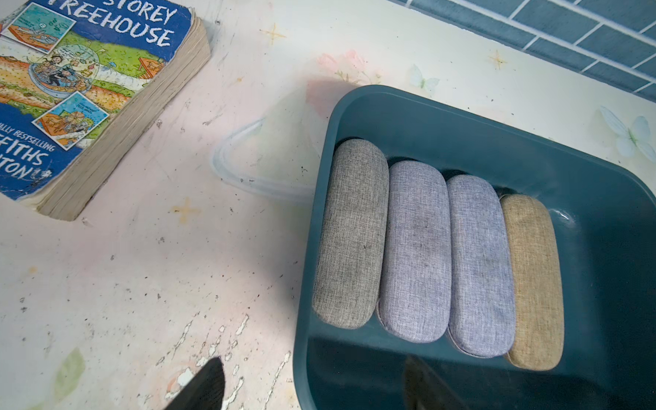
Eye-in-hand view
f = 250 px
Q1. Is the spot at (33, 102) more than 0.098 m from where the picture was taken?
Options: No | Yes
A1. Yes

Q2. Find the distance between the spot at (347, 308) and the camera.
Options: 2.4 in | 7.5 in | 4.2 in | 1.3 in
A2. 7.5 in

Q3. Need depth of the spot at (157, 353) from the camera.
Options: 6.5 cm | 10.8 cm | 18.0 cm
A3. 18.0 cm

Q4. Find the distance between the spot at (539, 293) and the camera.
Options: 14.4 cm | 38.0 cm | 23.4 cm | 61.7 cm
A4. 23.4 cm

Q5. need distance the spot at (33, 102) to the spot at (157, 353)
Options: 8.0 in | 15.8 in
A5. 8.0 in

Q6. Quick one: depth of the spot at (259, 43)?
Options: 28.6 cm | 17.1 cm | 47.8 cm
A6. 28.6 cm

